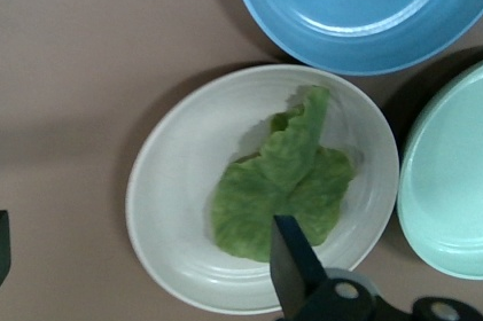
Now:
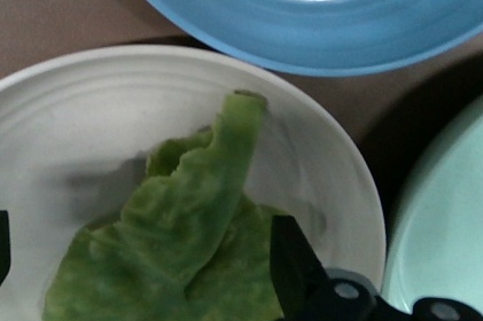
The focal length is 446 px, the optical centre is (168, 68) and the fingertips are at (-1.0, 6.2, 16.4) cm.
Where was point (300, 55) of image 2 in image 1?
[350, 66]
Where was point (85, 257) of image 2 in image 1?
[232, 180]
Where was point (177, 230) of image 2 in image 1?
[288, 160]
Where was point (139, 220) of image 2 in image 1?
[270, 154]
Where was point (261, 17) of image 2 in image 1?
[328, 46]
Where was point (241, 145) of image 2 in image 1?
[319, 114]
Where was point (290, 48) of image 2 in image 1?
[344, 61]
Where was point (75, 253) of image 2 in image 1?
[226, 179]
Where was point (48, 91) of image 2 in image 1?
[218, 90]
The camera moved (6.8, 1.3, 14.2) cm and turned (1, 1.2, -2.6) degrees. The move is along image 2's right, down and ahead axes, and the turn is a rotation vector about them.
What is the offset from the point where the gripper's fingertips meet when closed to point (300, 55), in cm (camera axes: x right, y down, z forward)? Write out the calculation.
In image 1: (350, 66)
Lens distortion: small, but the point shifts too little to triangulate reliably
Estimated depth ≈ 14.9 cm
Right of the camera = (x - centre x) * depth / focal length = (300 - 168) * 14.9 / 446 = 4.4 cm
Down from the camera = (y - centre y) * depth / focal length = (55 - 68) * 14.9 / 446 = -0.4 cm
From the fingertips = (right, down, depth) - fingertips = (4.4, -0.4, 14.9) - (-1.0, 6.2, 16.4) = (5.4, -6.6, -1.5) cm
Is that point where the fingertips would close? no
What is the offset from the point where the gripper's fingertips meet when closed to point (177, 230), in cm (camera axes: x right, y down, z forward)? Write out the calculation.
In image 1: (288, 160)
Lens distortion: small
With the camera's turn undone = (288, 160) rotated by (-1, -1.2, 2.6) degrees = (274, 173)
Parallax in x = 274 - 177 = 97 px
Pixels from centre = 274 - 168 = 106 px
Depth = (focal length * move right - pixels from centre * move ahead) / parallax = (446 * 6.8 - 106 * 14.2) / 97 = (3032.8 - 1505.2) / 97 = 1527.6 / 97 = 15.7 cm
Right of the camera = (x - centre x) * depth / focal length = (177 - 168) * 15.7 / 446 = 0.3 cm
Down from the camera = (y - centre y) * depth / focal length = (230 - 68) * 15.7 / 446 = 5.7 cm
From the fingertips = (right, down, depth) - fingertips = (0.3, 5.7, 15.7) - (-1.0, 6.2, 16.4) = (1.3, -0.5, -0.7) cm
Is that point where the fingertips would close? yes
